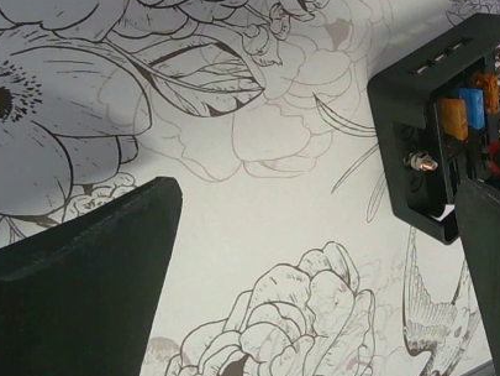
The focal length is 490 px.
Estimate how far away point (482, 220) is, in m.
0.13
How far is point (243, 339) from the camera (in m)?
0.21
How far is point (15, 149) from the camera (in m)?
0.14
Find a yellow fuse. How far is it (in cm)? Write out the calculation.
Pixel: (452, 108)
Edges: (453, 99), (453, 136)
Size in pixels = 136 − 99 = 37 px
Real size ≈ 1.7 cm
Depth = focal length × real size ÷ size in pixels = 490 × 1.7 ÷ 37 = 22.5 cm
